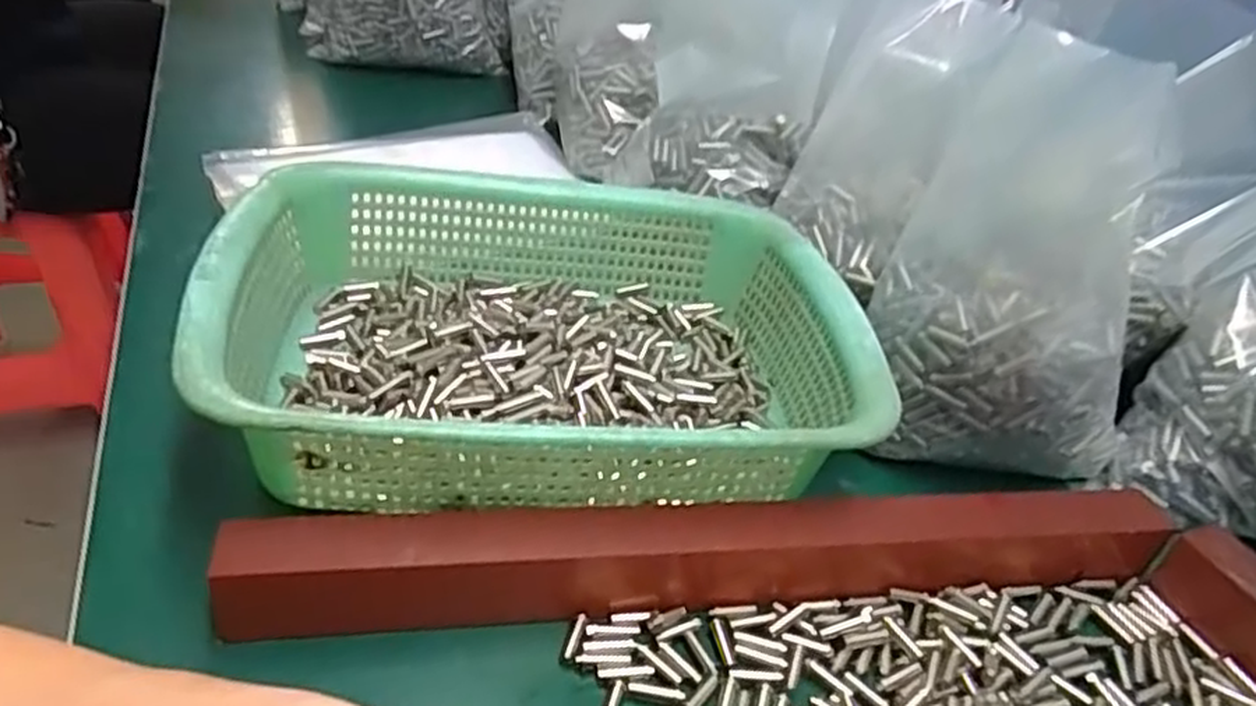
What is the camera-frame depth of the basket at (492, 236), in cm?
42.0
